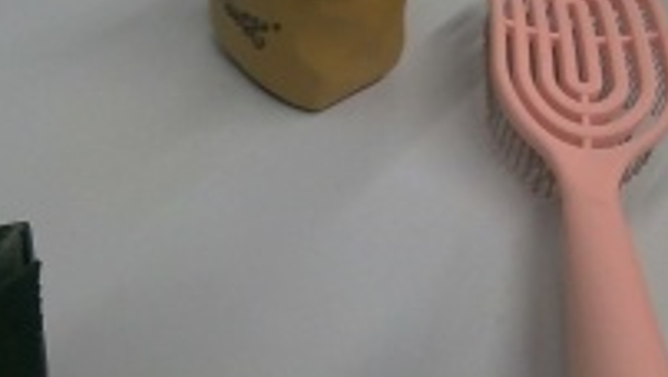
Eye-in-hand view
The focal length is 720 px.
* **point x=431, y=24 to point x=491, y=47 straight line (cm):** 6.5
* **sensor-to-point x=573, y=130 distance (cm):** 26.4
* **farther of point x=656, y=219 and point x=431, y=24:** point x=431, y=24
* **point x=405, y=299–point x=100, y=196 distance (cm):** 11.5
